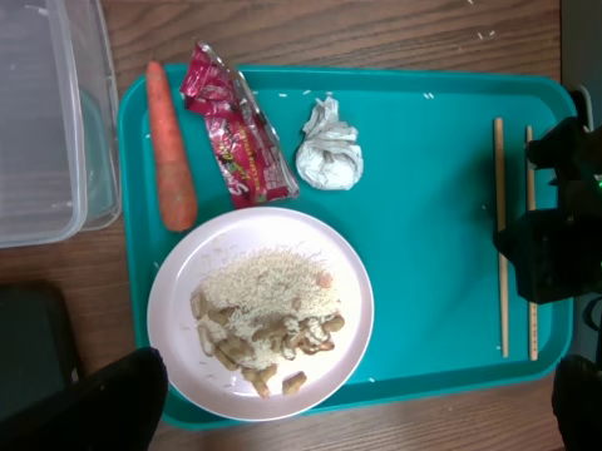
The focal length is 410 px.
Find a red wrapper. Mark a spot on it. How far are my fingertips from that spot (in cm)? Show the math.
Where the fingertips would meet: at (356, 370), depth: about 9.5 cm
Red wrapper: at (261, 181), depth: about 33.5 cm
Forward = object depth - fingertip depth = 33.5 - 9.5 = 24.0 cm
Right of the fingertips: about -8.1 cm
Down from the fingertips: about -7.1 cm
Total distance = sqrt(forward^2 + right^2 + down^2) = sqrt(24.0^2 + (-8.1)^2 + (-7.1)^2) = 26.3 cm
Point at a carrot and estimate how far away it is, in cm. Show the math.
Position in the image: (174, 177)
Edge pixels: (154, 59), (182, 231)
Apparent size = sqrt((182 - 154)^2 + (231 - 59)^2) = 174 px
Physical size: about 13.0 cm
Depth = focal length * physical size / apparent size = 410 * 13.0 / 174 = 30.6 cm
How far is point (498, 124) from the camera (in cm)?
39.2
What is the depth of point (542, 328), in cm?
42.9
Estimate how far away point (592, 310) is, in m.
0.39
